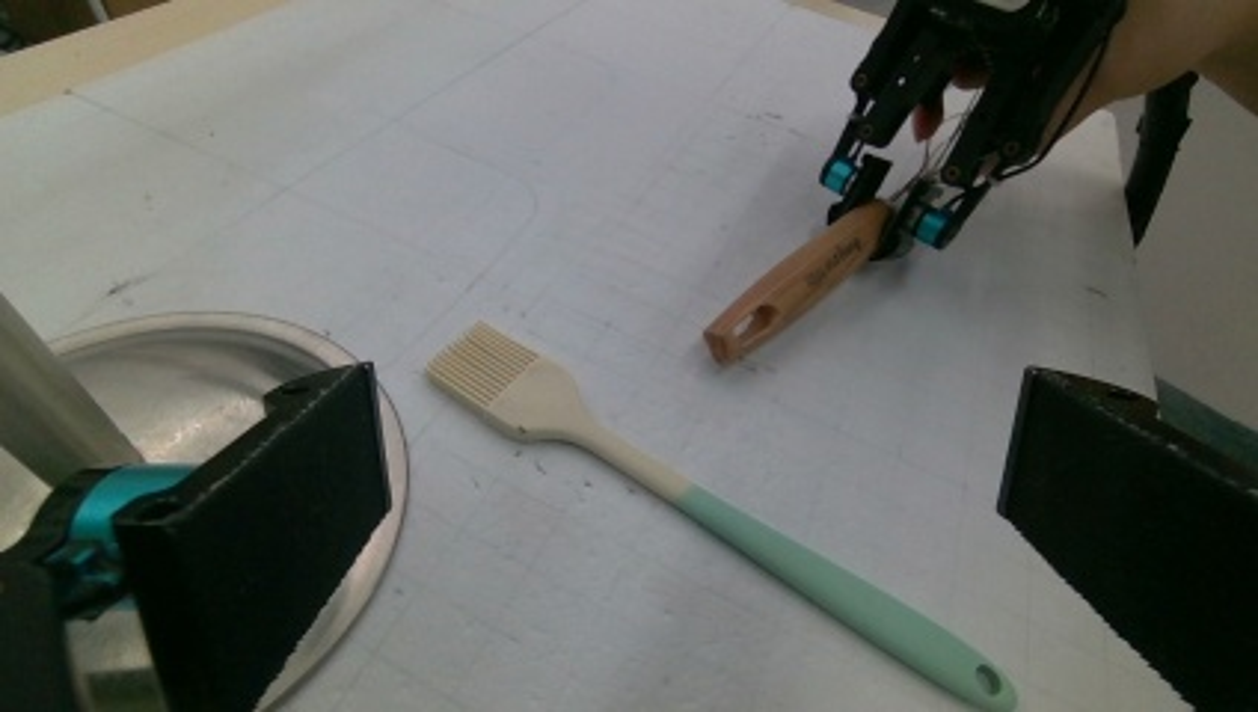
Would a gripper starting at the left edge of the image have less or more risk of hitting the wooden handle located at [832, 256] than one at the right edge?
less

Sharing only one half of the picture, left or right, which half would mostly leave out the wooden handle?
left

